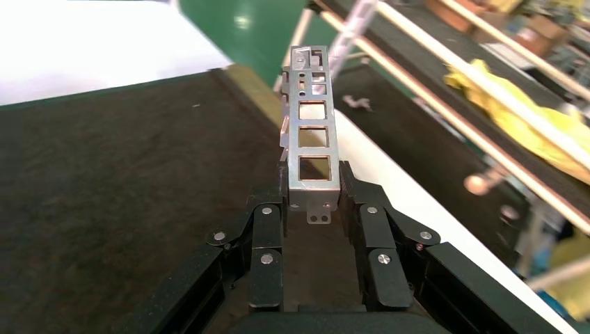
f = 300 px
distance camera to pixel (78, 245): 0.254 meters.
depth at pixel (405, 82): 0.888 meters.
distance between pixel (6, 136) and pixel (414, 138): 1.265 meters.
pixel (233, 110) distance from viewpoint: 0.416 meters.
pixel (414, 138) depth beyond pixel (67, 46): 0.822 meters.
